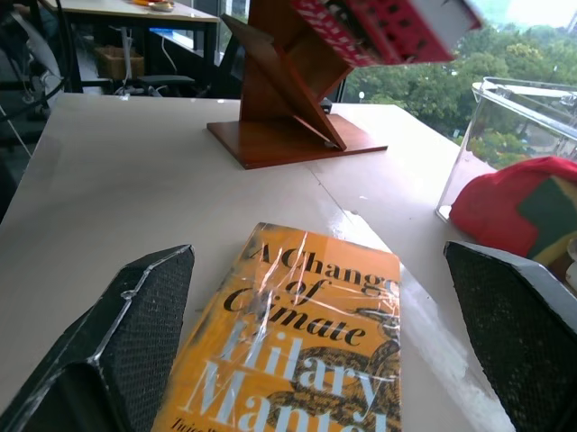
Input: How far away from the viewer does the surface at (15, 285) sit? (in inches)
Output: roughly 10.8 in
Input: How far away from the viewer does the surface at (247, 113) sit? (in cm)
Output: roughly 60.1 cm
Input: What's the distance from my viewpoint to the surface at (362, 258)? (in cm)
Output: roughly 30.3 cm
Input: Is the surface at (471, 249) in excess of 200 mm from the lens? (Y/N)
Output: N
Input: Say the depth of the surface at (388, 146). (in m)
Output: roughly 0.592 m
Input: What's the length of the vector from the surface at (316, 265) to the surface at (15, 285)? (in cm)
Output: roughly 24.0 cm
